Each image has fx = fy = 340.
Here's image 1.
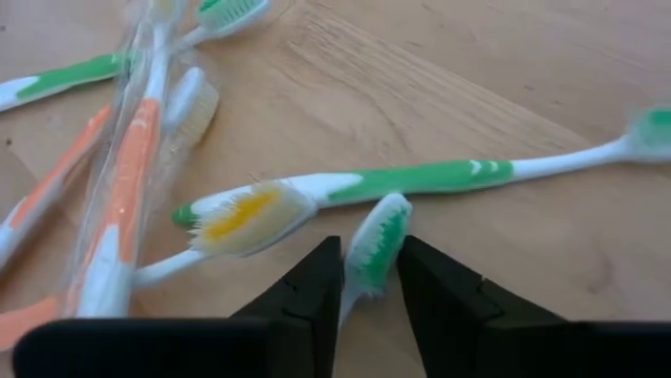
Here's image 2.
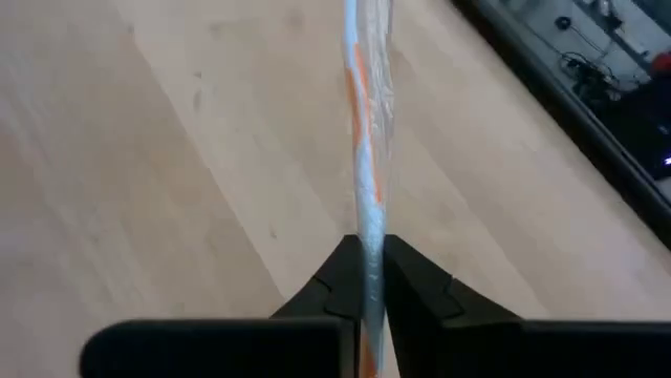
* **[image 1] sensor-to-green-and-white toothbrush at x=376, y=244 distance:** 10.0 cm.
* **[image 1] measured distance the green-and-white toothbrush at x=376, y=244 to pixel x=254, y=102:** 8.0 cm.
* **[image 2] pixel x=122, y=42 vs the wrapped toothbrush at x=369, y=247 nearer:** The wrapped toothbrush at x=369, y=247.
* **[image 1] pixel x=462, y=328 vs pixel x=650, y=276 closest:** Pixel x=462, y=328.
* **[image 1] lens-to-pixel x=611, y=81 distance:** 11.8 cm.
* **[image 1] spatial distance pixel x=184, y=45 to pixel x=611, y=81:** 16.6 cm.
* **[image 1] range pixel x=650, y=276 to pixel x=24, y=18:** 30.2 cm.
